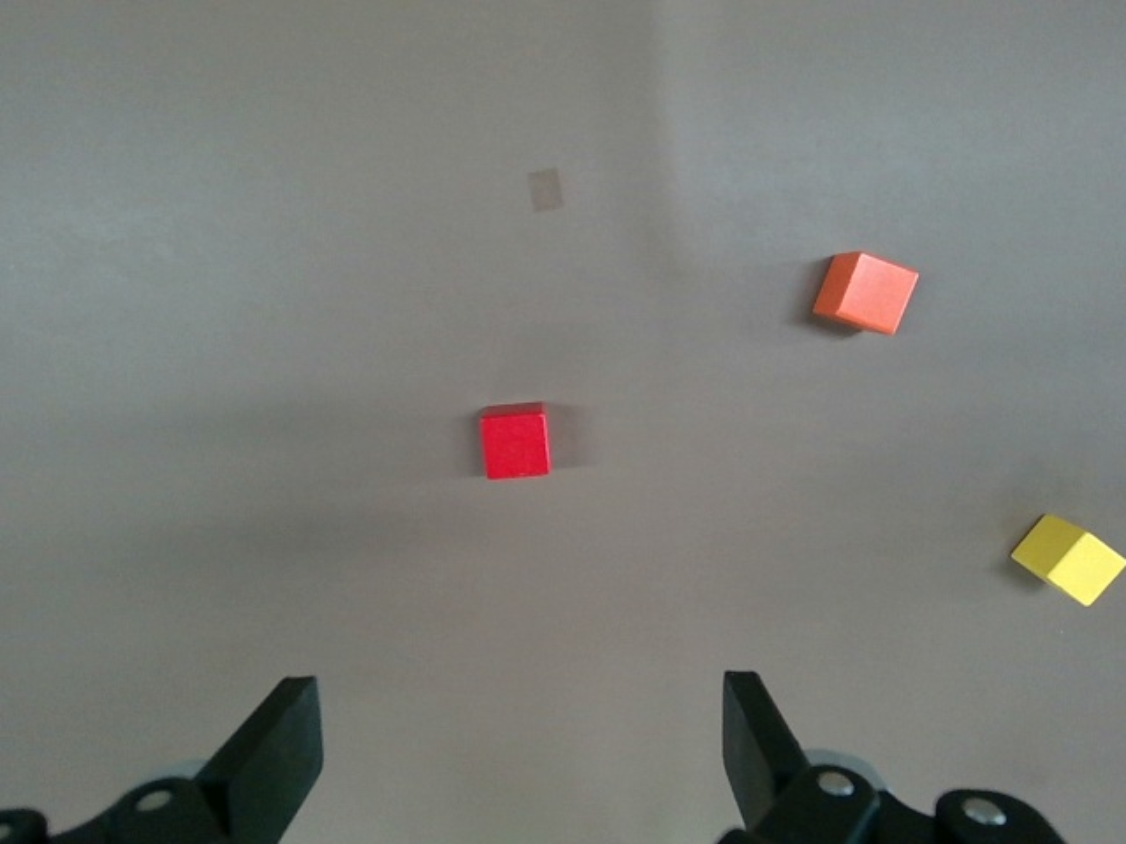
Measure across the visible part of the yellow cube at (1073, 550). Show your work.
Physical size ≈ 5.0 cm
Endpoints: (1052, 583), (1086, 532)
Size in the image = √((1086 - 1052)² + (583 - 532)²) = 61 px
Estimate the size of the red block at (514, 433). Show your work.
Physical size ≈ 5.5 cm
Endpoints: (512, 405), (518, 477)
Size in the image = √((518 - 512)² + (477 - 405)²) = 72 px
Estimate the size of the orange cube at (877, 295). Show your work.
Physical size ≈ 6.1 cm
Endpoints: (826, 277), (905, 306)
Size in the image = √((905 - 826)² + (306 - 277)²) = 84 px
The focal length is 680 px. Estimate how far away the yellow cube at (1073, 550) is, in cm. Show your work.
Depth = focal length × physical size / size in the image = 680 × 5.0 / 61 = 55.7 cm
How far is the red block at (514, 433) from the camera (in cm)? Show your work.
Depth = focal length × physical size / size in the image = 680 × 5.5 / 72 = 51.9 cm
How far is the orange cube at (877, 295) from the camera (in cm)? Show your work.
Depth = focal length × physical size / size in the image = 680 × 6.1 / 84 = 49.4 cm
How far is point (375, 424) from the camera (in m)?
0.553
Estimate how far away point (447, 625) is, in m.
0.592
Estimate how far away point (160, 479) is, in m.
0.556
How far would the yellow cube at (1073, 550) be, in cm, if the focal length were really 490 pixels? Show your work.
Depth = focal length × physical size / size in the image = 490 × 5.0 / 61 = 40.2 cm
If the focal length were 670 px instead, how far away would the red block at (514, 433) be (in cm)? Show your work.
Depth = focal length × physical size / size in the image = 670 × 5.5 / 72 = 51.2 cm
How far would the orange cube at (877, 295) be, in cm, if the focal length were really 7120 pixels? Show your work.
Depth = focal length × physical size / size in the image = 7120 × 6.1 / 84 = 517.0 cm
